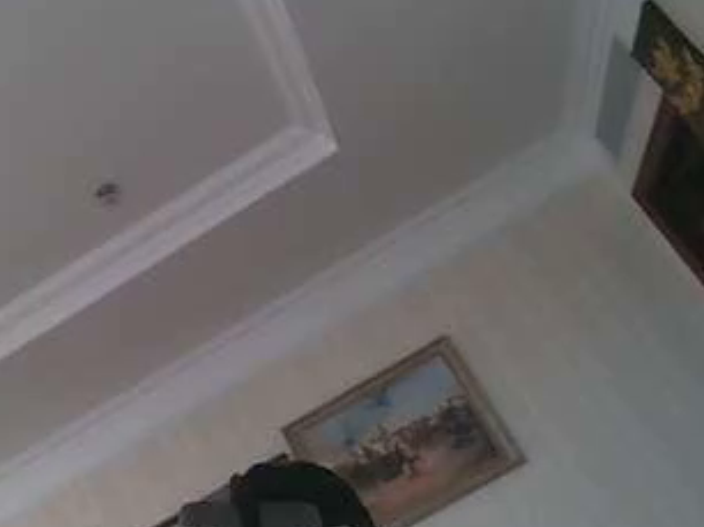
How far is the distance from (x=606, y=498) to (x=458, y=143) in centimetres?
147.3

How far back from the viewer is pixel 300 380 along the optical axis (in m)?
3.918

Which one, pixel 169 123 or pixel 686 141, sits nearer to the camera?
pixel 169 123

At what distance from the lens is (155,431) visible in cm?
393.0

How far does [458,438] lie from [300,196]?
120.7cm

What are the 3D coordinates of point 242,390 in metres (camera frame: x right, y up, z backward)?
(-0.485, -0.559, -3.941)

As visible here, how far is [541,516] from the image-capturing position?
3.597m

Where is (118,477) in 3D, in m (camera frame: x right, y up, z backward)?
(-1.039, -0.957, -3.884)

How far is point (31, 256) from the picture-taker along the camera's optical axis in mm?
2904

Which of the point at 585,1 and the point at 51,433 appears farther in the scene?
the point at 51,433

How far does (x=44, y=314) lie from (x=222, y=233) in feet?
2.286

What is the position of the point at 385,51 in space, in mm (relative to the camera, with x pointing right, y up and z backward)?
(92, 649, -2864)

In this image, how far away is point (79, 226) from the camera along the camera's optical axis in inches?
115.00

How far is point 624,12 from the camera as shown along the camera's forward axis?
3107mm

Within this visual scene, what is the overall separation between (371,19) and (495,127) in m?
1.158

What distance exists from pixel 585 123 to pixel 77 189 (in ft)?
7.153

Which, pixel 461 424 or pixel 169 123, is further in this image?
pixel 461 424

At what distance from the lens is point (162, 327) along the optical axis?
360.5 cm

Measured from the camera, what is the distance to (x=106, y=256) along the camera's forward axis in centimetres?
310.1

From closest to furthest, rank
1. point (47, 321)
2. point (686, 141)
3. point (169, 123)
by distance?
point (169, 123) → point (47, 321) → point (686, 141)

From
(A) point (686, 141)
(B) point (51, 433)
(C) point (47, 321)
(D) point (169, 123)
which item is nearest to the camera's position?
(D) point (169, 123)

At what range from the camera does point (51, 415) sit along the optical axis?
3.713 meters

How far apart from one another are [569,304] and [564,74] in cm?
91.6
